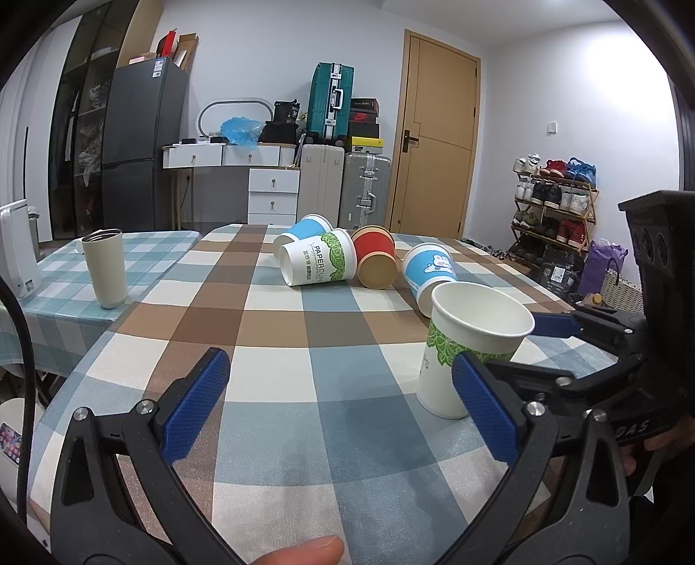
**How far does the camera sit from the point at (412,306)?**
Roughly 344 mm.

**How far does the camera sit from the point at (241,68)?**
Roughly 1853 mm.

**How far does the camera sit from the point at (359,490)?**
Roughly 118 mm.

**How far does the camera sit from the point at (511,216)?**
Roughly 2300 mm.

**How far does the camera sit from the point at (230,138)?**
Roughly 1619 mm.

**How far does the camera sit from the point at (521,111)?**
Roughly 1969 mm.

